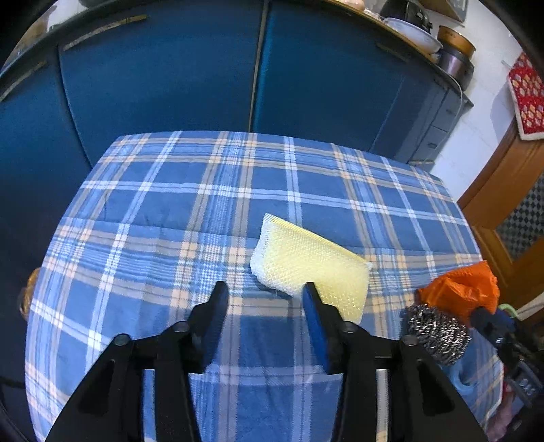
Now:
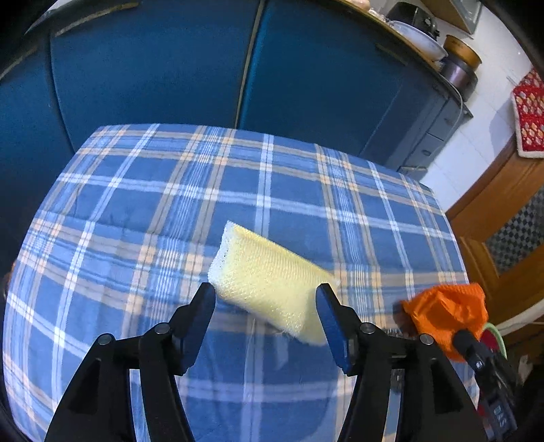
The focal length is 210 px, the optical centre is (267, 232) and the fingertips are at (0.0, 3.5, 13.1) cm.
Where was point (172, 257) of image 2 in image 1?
[215, 251]
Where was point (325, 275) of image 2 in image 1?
[358, 259]
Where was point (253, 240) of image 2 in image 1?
[291, 229]
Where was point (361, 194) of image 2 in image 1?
[379, 186]
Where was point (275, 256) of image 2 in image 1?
[312, 243]
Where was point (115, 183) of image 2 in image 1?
[145, 187]
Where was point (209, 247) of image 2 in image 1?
[249, 240]
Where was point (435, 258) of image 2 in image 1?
[451, 241]
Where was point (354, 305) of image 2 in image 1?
[385, 285]
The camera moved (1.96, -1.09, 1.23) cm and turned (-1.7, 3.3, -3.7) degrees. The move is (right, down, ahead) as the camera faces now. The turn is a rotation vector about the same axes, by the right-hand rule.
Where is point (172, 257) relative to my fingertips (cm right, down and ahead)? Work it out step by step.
Match in image 1: (215, 251)
Lens distortion: too large to triangulate
Depth by eye ≈ 14.1 cm
Right of the camera ≈ -6.9 cm
Down from the camera ≈ 1.8 cm
From the fingertips = (right, down, depth) - fingertips = (-6.9, 1.8, 14.1) - (0.0, 3.5, 13.1) = (-6.9, -1.7, 1.0) cm
Would closing now pinch that exact spot? no
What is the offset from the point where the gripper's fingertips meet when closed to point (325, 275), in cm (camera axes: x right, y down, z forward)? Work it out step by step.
Match in image 1: (358, 259)
Lens distortion: small
With the camera's turn undone = (358, 259) rotated by (1.7, -3.3, 3.7) degrees = (342, 257)
Disparity in y = 257 - 275 = -18 px
Pixels from centre = 257 - 232 = 25 px
Depth = (focal length × move down - pixels from centre × move ahead) / disparity = (210 × (-1.09) - 25 × 1.23) / (-18) = (-228.9 - 30.75) / (-18) = -259.65 / (-18) = 14.4 cm
Right of the camera ≈ 4.2 cm
Down from the camera ≈ 3.1 cm
From the fingertips = (right, down, depth) - fingertips = (4.2, 3.1, 14.4) - (0.0, 3.5, 13.1) = (4.2, -0.4, 1.3) cm
Would closing now pinch that exact spot? maybe
